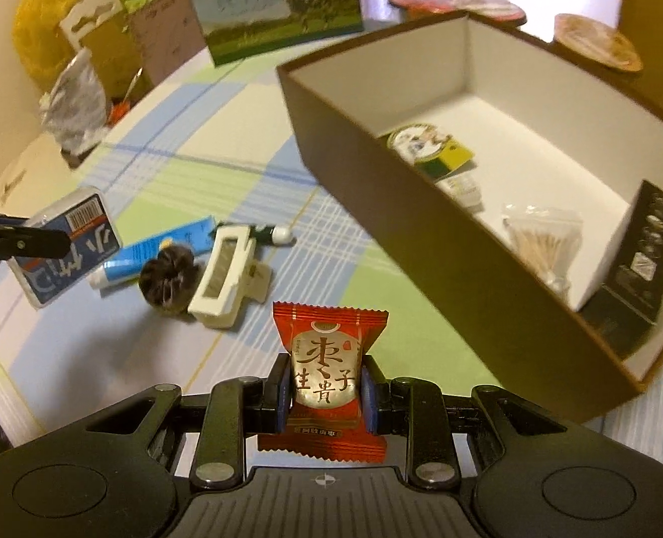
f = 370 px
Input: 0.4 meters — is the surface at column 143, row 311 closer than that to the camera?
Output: Yes
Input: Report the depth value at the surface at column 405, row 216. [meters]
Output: 0.230 meters from the camera.
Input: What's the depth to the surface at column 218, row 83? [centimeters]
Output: Looks like 52.6 centimeters.
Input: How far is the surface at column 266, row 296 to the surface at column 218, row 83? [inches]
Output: Best guess: 16.3 inches.
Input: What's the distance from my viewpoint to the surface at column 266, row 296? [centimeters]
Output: 29.8 centimeters or so.
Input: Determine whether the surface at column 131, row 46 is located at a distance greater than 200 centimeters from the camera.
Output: No
